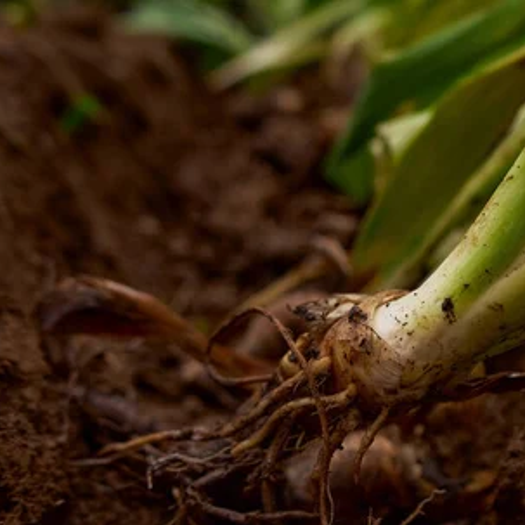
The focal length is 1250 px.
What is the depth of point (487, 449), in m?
0.48
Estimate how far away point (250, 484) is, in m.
0.43
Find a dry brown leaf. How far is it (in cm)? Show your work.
Pixel: (132, 321)
Opposite edges: (49, 293), (267, 366)
Size in the image = √((267 − 49)² + (366 − 293)²) = 230 px
Real size ≈ 8.9 cm
Depth = focal length × real size / size in the image = 1250 × 8.9 / 230 = 48.4 cm
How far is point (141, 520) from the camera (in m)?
0.46
